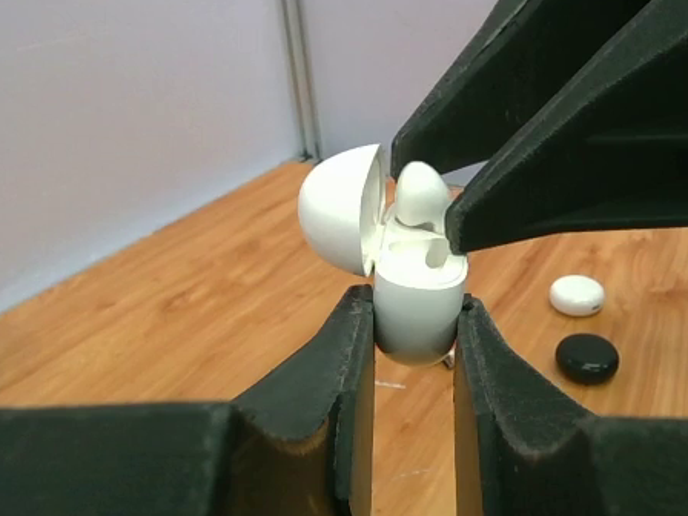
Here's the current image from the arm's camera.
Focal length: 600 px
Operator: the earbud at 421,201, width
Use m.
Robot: 0.013 metres
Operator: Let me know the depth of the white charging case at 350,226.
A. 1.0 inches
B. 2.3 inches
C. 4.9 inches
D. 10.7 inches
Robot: C.
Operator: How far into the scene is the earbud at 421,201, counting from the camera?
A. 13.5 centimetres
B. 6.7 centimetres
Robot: A.
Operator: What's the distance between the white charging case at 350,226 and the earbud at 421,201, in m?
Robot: 0.019 metres
